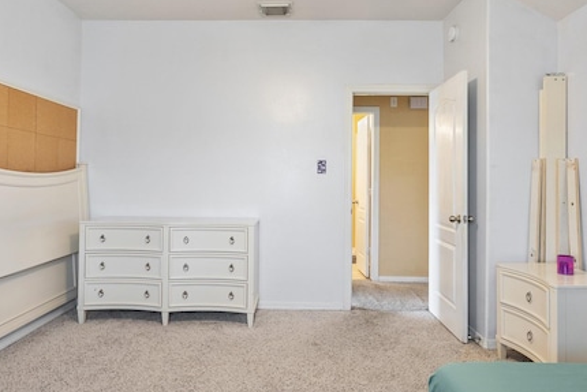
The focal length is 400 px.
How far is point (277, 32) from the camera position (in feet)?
11.9

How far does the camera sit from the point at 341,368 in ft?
8.11

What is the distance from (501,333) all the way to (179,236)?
7.74 ft

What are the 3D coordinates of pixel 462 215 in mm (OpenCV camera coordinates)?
(1210, 139, 2963)

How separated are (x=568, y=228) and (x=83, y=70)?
4.10 meters

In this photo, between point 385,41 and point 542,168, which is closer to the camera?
point 542,168

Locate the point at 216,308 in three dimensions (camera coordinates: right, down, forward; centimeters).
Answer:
(-63, 90, 315)

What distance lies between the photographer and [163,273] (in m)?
3.11

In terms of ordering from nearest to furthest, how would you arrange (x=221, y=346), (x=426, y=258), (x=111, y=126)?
(x=221, y=346) → (x=111, y=126) → (x=426, y=258)

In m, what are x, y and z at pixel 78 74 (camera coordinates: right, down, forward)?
(-1.99, -1.12, 3.56)

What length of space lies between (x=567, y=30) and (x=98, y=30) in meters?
3.76

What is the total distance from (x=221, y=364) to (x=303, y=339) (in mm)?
689

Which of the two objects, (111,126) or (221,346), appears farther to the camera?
(111,126)

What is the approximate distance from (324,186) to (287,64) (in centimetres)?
116

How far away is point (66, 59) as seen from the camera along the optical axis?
3.36 metres

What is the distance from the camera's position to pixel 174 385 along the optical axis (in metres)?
2.19

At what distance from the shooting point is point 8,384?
6.97 feet

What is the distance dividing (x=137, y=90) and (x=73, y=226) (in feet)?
4.43

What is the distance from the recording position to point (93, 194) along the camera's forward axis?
3609 mm

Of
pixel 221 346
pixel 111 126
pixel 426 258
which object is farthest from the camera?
pixel 426 258

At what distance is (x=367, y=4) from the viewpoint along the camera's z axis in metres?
3.35

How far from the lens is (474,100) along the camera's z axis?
307 centimetres
